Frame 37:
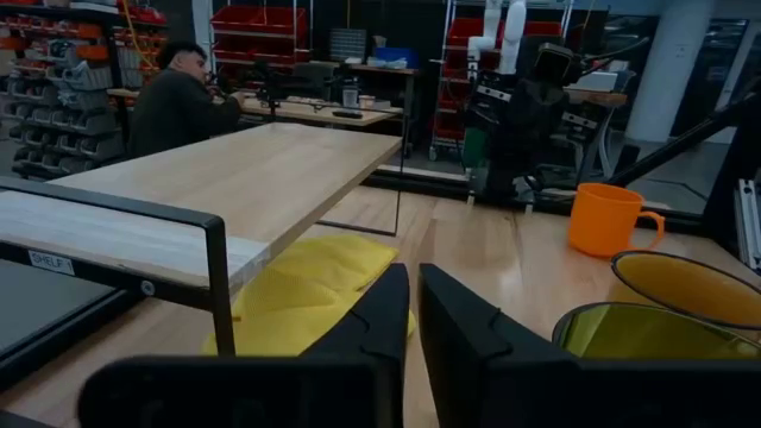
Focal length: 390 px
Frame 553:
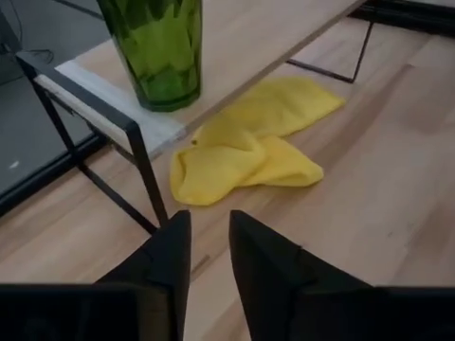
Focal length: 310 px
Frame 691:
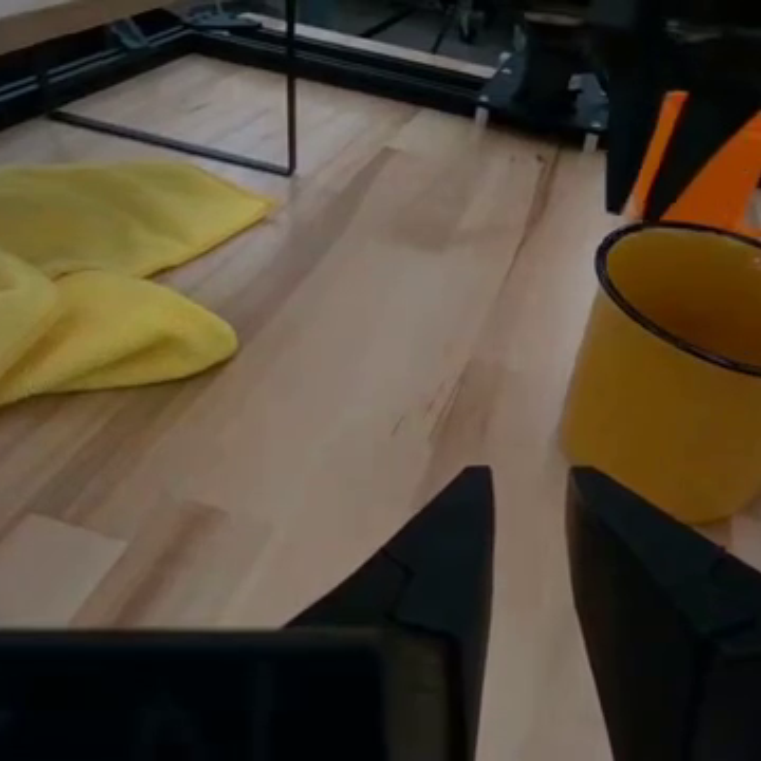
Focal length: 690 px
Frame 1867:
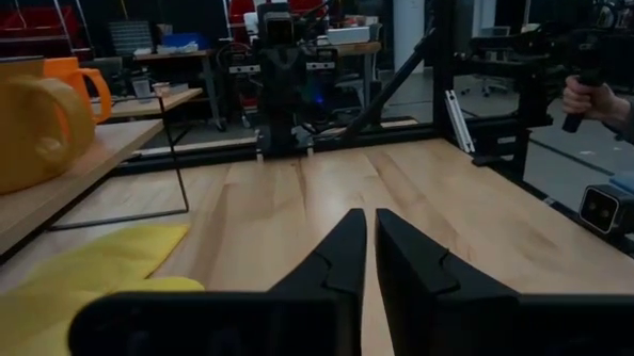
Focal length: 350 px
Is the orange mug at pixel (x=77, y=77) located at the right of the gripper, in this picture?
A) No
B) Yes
A
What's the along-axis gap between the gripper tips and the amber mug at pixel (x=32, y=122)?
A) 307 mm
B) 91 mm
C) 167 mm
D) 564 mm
C
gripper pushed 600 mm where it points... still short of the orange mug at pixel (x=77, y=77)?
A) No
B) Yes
A
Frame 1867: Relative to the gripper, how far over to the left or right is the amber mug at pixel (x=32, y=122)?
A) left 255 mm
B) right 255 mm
A
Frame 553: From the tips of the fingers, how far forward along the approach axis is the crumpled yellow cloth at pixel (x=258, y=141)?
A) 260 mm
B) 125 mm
A
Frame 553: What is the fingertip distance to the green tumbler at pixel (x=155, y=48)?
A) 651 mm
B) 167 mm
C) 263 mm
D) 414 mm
B
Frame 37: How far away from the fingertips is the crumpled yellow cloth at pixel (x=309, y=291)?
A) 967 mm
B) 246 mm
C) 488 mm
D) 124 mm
B
